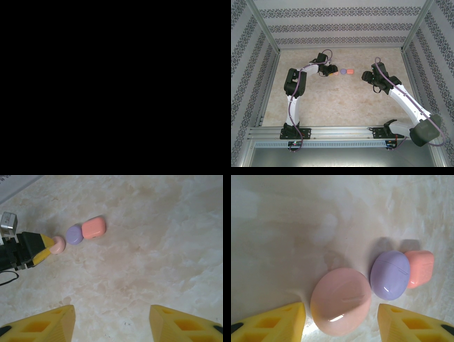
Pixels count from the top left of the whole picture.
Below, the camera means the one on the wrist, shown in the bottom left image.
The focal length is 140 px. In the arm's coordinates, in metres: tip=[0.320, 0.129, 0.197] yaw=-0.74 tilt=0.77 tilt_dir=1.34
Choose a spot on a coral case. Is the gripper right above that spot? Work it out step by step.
Coral case: pixel (93, 227)
Where the gripper would land: (153, 296)
Offset right in the image: about -0.120 m
Offset up in the image: about 0.152 m
Image right, in the arm's axes = (cos(yaw), sin(yaw)) = (cos(-0.74), sin(-0.74)) = (0.738, -0.674)
Image up, in the arm's axes = (-sin(yaw), cos(yaw)) = (0.674, 0.738)
Move = offset right * image right + offset up * image up = -0.120 * (0.738, -0.674) + 0.152 * (0.674, 0.738) = (0.014, 0.193) m
Goal = tip + move = (0.320, 0.129) + (0.014, 0.193) = (0.334, 0.322) m
Length of the move = sqrt(0.014^2 + 0.193^2) = 0.194 m
Lined up (within 0.02 m)? 0.194 >= 0.02, so no
